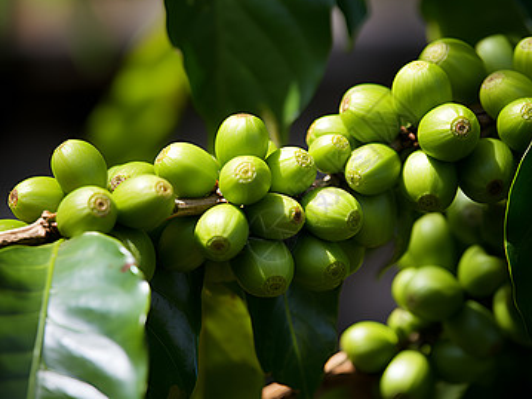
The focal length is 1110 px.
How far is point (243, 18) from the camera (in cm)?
31.0
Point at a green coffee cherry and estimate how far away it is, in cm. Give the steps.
Location: (488, 171)
Opposite edges: (476, 200), (500, 140)
Size in pixels = sqrt((500 - 476)^2 + (200 - 140)^2) = 65 px
Physical size ≈ 1.4 cm
Depth = focal length * physical size / size in pixels = 1110 * 1.4 / 65 = 23.9 cm
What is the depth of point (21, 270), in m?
0.202
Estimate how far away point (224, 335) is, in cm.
25.8
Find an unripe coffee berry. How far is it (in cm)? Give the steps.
Location: (457, 66)
Opposite edges: (437, 39), (476, 98)
Size in pixels = sqrt((476 - 437)^2 + (98 - 39)^2) = 71 px
Physical size ≈ 1.5 cm
Depth = focal length * physical size / size in pixels = 1110 * 1.5 / 71 = 23.5 cm
